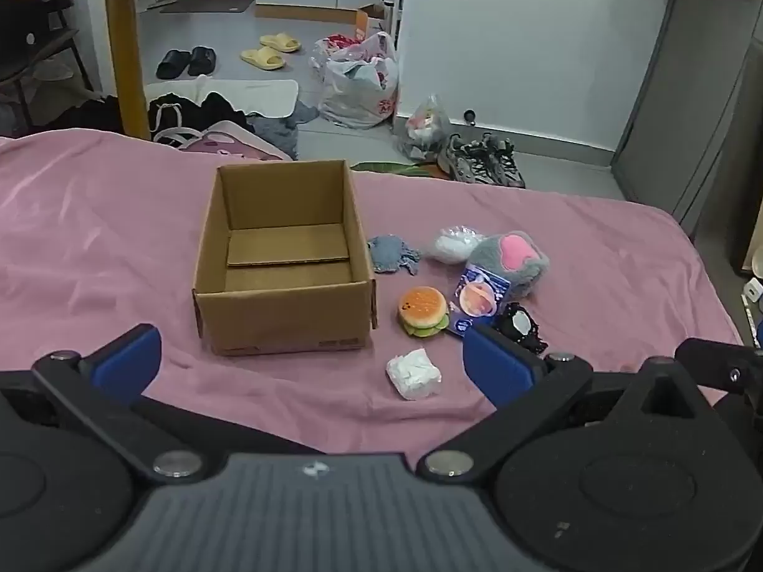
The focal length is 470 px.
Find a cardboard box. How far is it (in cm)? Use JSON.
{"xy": [317, 295], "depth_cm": 37.1}
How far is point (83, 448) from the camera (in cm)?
5.8
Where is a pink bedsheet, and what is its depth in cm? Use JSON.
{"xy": [40, 244], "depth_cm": 52.2}
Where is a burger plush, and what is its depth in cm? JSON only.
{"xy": [421, 306], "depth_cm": 45.0}
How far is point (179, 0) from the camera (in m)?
2.861
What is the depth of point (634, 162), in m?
1.396
